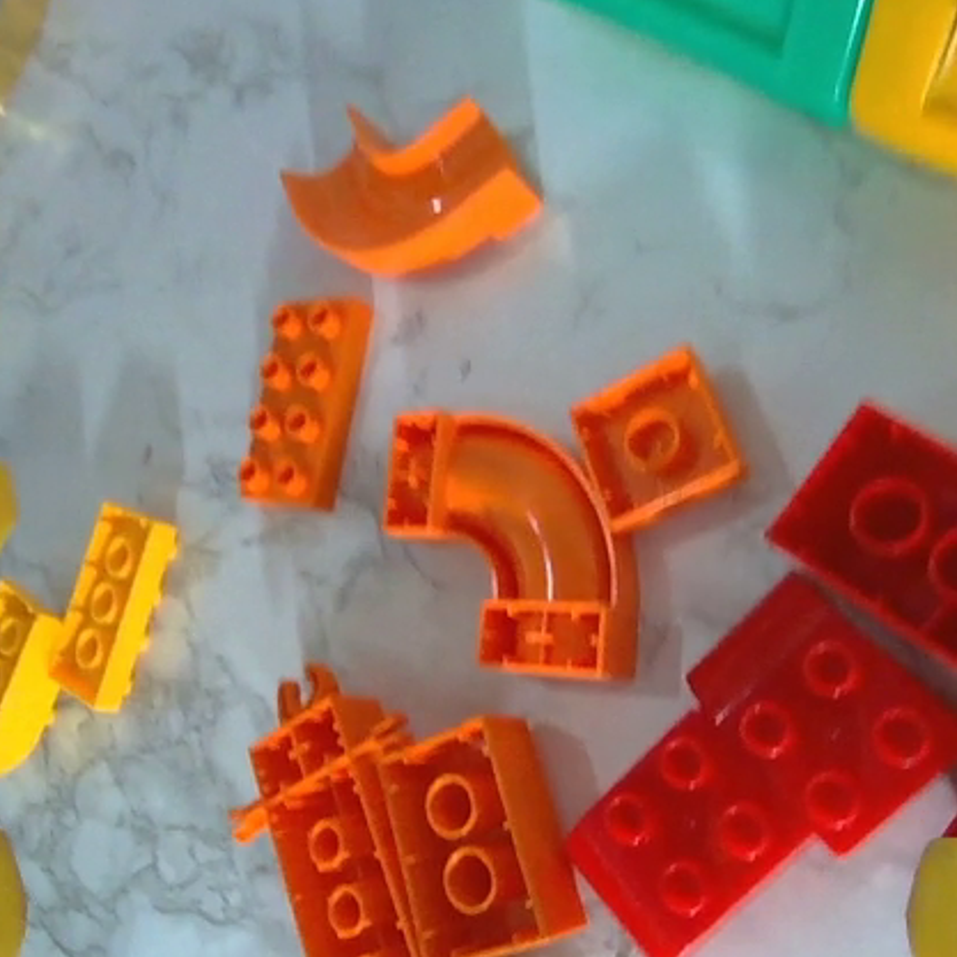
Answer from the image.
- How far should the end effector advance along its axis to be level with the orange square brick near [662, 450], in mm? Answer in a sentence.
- Ignoring sideways offset, the orange square brick near [662, 450] is ahead of the fingertips along the tool axis by 123mm.
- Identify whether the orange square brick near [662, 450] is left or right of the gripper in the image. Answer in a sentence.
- Relative to the end effector, the orange square brick near [662, 450] falls on the right.
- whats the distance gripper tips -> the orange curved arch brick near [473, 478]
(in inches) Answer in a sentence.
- The orange curved arch brick near [473, 478] is located 5.5in from the end effector's fingertips.
